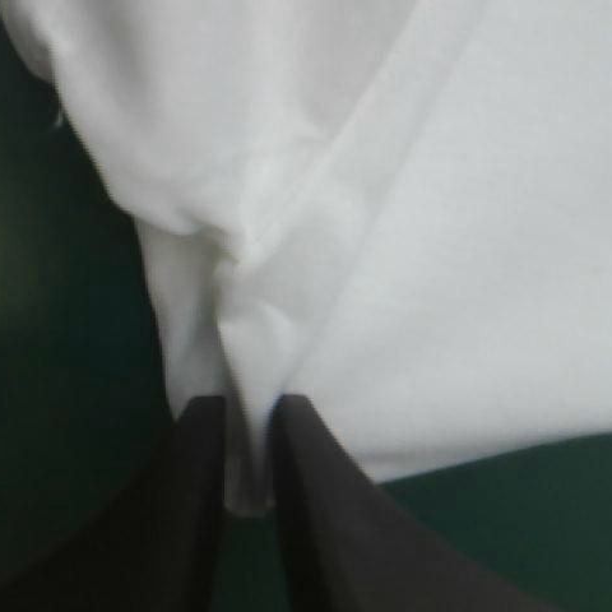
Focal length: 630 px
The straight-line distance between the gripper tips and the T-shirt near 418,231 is 1.9 inches.
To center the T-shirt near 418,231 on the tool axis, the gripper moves 1.1 inches right and 1.5 inches up.
